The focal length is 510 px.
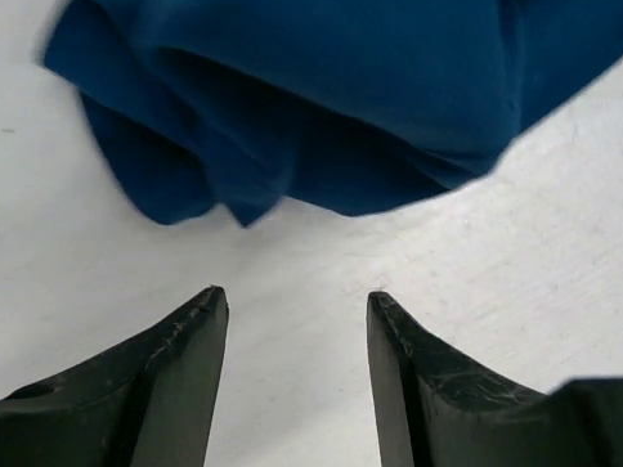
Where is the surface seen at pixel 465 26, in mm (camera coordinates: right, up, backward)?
(29, 39, -94)

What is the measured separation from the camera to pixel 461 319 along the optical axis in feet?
0.739

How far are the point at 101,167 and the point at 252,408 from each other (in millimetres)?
120

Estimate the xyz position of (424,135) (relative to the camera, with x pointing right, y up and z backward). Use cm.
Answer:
(2.4, 2.1, -10.8)

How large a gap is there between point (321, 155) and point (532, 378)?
0.167 m

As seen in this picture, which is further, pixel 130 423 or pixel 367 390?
pixel 367 390

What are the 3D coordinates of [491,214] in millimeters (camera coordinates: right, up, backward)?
(76, 8, -215)

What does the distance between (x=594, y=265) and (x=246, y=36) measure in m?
0.201

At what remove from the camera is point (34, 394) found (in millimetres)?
74

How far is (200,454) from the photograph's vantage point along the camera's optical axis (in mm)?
122

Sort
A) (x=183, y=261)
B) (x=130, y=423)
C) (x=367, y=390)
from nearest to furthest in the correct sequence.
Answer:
(x=130, y=423) < (x=183, y=261) < (x=367, y=390)

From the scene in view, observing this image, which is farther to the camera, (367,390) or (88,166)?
(367,390)

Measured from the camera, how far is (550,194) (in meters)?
0.216

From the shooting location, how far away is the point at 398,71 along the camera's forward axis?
9.4 centimetres

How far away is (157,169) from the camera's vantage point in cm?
18.0

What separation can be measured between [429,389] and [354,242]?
0.134 m

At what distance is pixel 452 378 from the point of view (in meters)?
0.082

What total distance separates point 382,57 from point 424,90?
1.1cm

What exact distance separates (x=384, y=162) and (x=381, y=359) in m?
0.058

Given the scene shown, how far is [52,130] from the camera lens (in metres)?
0.183

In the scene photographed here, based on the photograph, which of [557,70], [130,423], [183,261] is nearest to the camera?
[130,423]

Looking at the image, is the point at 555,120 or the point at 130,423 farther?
the point at 555,120

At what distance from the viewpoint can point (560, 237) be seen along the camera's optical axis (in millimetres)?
222
